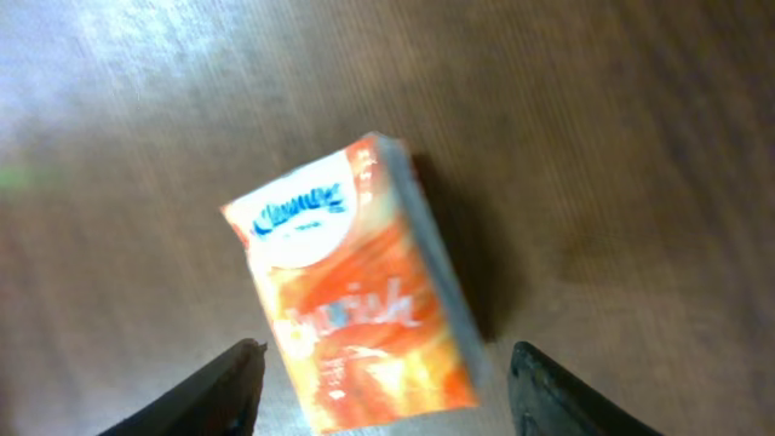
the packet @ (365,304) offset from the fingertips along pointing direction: 0.4in
